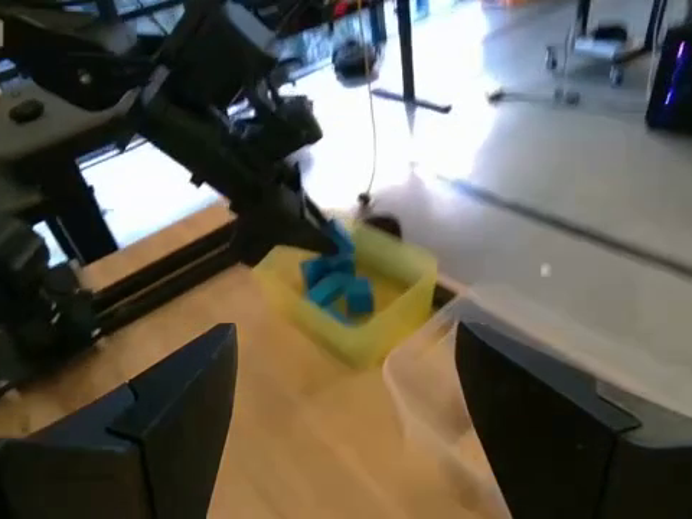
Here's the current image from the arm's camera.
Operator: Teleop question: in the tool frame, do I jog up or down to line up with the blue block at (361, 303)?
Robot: In the end effector's frame, the vertical direction toward the blue block at (361, 303) is down.
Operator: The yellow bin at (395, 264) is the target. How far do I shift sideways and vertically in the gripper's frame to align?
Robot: The gripper should go 8.9 cm right and 13.5 cm down.
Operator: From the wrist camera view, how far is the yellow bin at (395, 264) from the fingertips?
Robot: Around 42.9 cm, I'd say.
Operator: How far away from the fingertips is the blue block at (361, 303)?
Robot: Looks like 41.0 cm.
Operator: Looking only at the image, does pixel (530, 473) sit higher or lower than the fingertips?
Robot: In the image, pixel (530, 473) appears lower than the fingertips.
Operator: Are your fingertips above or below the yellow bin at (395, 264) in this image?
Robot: In the image, the fingertips are below the yellow bin at (395, 264).
